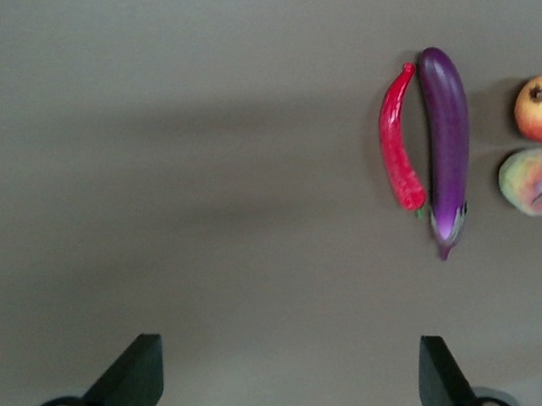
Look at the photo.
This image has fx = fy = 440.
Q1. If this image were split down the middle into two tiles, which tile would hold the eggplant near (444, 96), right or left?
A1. right

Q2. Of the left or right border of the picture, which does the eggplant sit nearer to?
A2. right

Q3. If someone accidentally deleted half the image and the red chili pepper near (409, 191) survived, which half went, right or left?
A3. left

